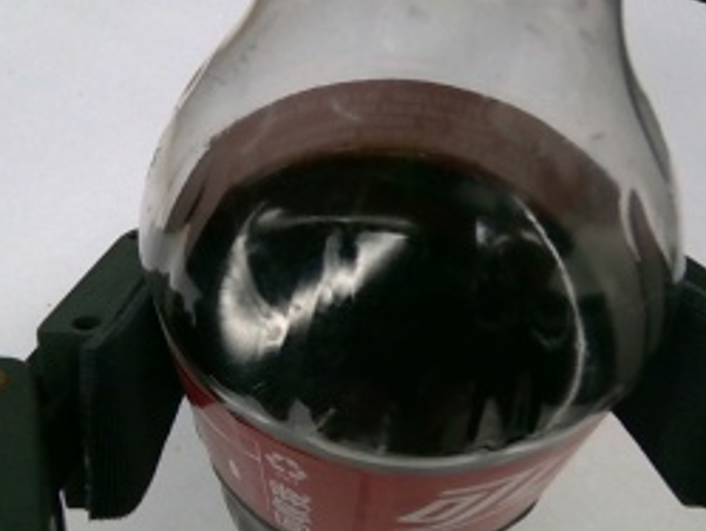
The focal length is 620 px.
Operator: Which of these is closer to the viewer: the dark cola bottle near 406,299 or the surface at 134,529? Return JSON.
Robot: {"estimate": "dark cola bottle near 406,299"}
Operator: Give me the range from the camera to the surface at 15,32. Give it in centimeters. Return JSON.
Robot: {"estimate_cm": 31.7}
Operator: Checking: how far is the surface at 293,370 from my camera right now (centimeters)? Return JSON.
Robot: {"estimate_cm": 6.3}
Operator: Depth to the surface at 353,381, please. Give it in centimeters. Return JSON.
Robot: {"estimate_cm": 6.2}
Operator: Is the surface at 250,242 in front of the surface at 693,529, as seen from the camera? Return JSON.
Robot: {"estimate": true}
